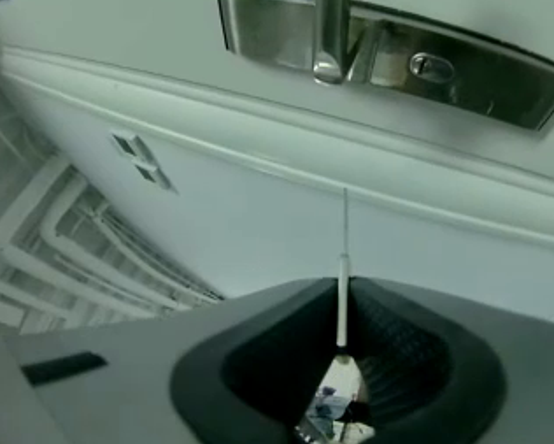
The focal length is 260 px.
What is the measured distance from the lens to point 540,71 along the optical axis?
4.52 inches

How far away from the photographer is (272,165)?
36.2 centimetres

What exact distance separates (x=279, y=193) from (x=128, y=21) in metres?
0.345

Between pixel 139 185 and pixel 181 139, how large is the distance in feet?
1.688

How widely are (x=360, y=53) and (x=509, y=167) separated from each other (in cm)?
21.8

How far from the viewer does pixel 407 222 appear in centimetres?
38.7

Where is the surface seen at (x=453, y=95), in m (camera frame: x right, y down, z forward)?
(0.147, -0.103, 0.172)

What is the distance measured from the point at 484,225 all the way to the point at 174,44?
0.459m

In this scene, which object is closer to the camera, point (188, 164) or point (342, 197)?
point (342, 197)

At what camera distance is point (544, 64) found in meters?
0.110

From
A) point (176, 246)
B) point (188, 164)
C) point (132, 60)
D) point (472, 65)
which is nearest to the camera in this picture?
point (472, 65)

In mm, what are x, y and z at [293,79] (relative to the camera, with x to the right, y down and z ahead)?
(12, -144, 247)

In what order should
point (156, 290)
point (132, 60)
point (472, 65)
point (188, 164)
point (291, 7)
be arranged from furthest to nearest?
point (156, 290), point (188, 164), point (132, 60), point (291, 7), point (472, 65)

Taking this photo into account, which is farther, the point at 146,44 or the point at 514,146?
the point at 146,44

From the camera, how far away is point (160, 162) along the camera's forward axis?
1.960 feet

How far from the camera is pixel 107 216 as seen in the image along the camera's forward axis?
150.6 cm

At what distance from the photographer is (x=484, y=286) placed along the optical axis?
510 millimetres

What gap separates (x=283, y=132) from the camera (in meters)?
0.315

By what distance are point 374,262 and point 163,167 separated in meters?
0.525

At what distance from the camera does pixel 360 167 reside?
1.001ft

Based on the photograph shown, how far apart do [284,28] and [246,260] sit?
2.965ft

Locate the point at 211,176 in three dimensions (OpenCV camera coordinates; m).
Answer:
(-0.131, -0.086, 0.529)

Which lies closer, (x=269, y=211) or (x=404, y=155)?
(x=404, y=155)
